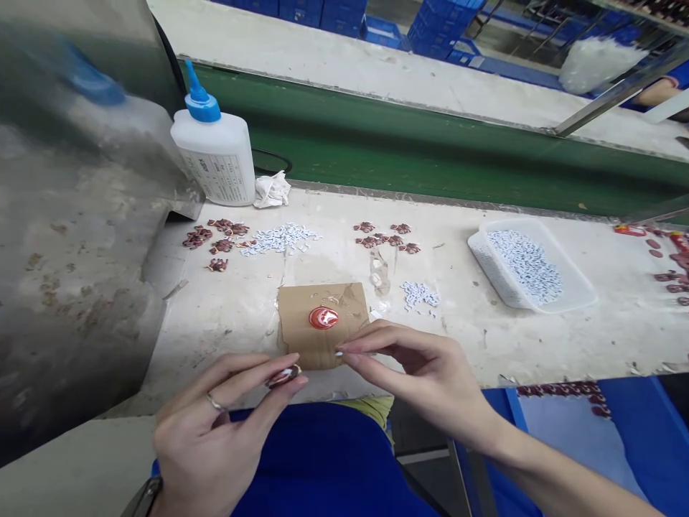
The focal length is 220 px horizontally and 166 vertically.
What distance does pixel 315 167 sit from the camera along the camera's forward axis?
0.43 m

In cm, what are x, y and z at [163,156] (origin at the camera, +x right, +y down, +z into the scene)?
(-18.2, -13.5, 20.6)

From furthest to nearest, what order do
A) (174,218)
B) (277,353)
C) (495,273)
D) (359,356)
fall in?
(495,273) → (174,218) → (277,353) → (359,356)

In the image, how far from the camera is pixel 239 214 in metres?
0.34

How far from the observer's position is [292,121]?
46.1 cm

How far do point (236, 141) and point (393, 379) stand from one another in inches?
12.32

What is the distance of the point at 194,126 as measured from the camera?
0.646ft

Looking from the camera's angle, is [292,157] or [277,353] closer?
[277,353]

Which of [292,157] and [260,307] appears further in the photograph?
[292,157]

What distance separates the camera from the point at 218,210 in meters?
0.33

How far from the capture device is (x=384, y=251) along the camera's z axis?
390 mm

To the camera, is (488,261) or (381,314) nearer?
(381,314)

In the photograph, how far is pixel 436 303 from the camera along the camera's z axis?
375mm

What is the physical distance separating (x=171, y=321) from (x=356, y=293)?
0.25m

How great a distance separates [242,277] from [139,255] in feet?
0.42

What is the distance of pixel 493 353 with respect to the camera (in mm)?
368

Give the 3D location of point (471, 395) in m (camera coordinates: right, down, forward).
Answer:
(0.089, 0.128, 0.167)

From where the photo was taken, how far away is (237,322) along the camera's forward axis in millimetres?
276

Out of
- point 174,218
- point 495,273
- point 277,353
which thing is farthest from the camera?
point 495,273

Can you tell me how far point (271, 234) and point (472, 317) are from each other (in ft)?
1.22

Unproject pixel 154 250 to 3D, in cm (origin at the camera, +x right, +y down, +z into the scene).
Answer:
(-25.8, -1.5, 27.7)

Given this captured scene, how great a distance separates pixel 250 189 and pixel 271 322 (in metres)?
0.25

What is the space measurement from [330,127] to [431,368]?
1.938 feet
